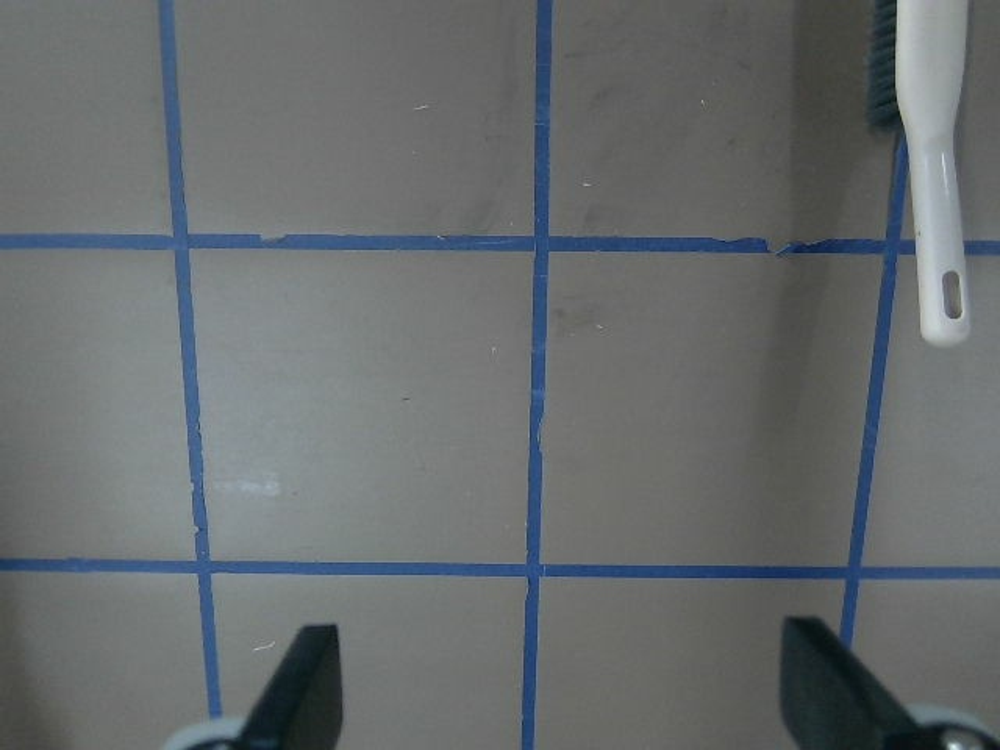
remaining fingertip advance to the white brush handle	279 millimeters.
fingers-to-white brush handle vertical offset, tool frame	Up 230 millimeters.
end effector lateral offset to the white brush handle	Right 230 millimeters.
